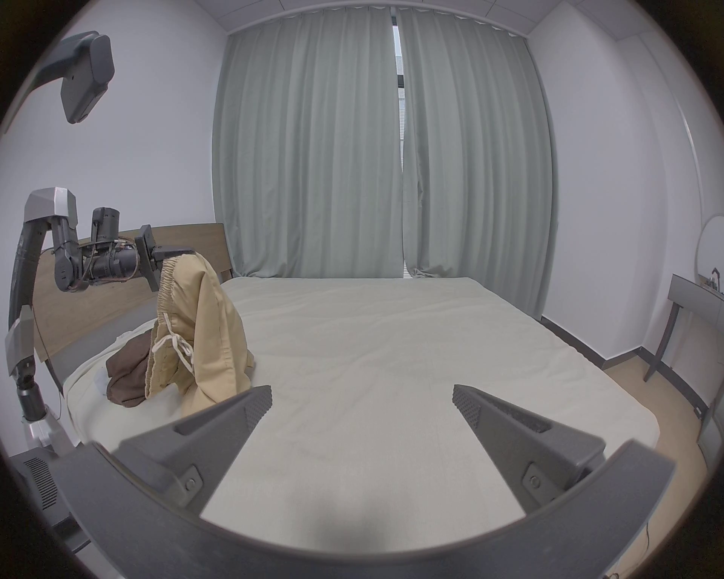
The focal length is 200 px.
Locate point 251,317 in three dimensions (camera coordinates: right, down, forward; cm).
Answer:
(-50.0, 12.1, 81.0)

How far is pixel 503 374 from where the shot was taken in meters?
0.440

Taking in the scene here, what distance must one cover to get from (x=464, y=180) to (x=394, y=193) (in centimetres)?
52.6

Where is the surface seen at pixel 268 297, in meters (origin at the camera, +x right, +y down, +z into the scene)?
(-0.542, 0.040, 1.069)

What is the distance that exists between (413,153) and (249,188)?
1.254m

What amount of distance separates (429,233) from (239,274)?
156.1 centimetres

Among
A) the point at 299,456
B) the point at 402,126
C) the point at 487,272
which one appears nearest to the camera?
the point at 299,456

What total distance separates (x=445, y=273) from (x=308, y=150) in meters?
1.365

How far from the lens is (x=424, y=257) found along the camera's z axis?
4.648 ft

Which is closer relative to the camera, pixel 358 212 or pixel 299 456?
pixel 299 456

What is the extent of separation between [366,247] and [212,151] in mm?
1538

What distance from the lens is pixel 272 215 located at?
1.372 metres

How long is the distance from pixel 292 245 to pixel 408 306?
1.021m

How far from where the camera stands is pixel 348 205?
132.1 centimetres

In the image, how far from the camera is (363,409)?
38.1 centimetres

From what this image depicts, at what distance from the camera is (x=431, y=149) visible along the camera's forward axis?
1.112m

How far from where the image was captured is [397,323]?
0.764 m

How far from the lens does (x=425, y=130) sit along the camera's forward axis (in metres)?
1.082

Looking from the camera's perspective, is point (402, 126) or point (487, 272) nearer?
point (402, 126)

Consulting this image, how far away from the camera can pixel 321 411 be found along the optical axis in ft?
1.245

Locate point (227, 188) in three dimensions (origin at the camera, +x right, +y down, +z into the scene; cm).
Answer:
(-107.7, -81.5, 126.9)

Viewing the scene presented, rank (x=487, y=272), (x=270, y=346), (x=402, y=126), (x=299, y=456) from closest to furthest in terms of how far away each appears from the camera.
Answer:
(x=299, y=456)
(x=270, y=346)
(x=402, y=126)
(x=487, y=272)

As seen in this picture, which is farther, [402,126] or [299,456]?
[402,126]
